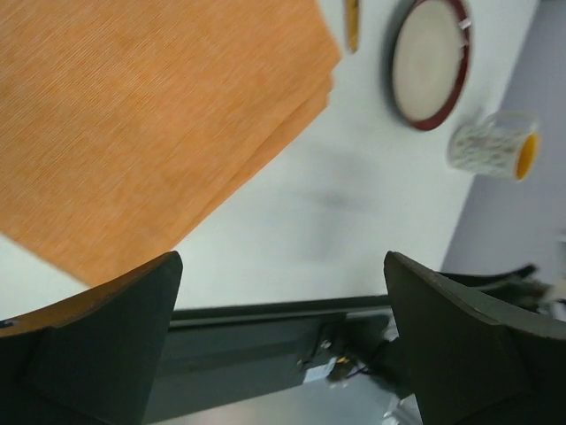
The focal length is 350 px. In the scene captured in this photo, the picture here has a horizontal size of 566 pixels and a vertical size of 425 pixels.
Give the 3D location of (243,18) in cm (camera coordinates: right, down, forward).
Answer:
(-3.5, -19.6, 33.7)

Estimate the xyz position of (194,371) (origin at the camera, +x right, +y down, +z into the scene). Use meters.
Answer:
(-0.108, 0.193, 0.441)

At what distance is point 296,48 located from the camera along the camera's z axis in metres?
0.378

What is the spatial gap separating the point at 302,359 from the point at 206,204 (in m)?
0.335

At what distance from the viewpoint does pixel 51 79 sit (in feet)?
0.879

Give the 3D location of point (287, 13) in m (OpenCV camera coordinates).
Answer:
(0.009, -0.214, 0.360)

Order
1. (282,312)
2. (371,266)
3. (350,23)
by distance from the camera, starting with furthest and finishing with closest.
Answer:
(371,266) → (282,312) → (350,23)

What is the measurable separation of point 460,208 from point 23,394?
0.819 metres

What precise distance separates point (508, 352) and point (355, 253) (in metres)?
0.512

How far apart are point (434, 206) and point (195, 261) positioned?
495mm

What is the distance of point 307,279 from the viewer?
521 mm

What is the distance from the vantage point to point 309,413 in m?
0.643

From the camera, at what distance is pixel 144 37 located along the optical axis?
297 millimetres

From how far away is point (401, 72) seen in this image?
1.629 feet

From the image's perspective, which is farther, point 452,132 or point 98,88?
point 452,132

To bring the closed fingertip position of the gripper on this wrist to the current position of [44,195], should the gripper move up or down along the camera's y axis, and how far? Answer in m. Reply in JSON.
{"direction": "up", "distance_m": 0.037}

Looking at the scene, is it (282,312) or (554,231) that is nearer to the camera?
(282,312)

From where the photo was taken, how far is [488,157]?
0.599m

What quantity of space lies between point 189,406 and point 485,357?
18.39 inches

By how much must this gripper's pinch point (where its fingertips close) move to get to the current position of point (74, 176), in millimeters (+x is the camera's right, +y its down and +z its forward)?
(-172, -53, 146)

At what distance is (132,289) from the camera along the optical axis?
0.103 m

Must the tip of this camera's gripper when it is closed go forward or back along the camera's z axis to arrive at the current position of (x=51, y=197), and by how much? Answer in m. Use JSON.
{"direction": "forward", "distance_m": 0.138}

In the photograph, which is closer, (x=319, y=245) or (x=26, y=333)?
(x=26, y=333)

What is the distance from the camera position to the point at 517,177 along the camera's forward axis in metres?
0.604

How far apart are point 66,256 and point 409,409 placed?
2.791ft

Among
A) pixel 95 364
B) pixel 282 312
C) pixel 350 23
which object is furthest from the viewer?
pixel 282 312

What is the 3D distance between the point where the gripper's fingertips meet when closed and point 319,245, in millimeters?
369
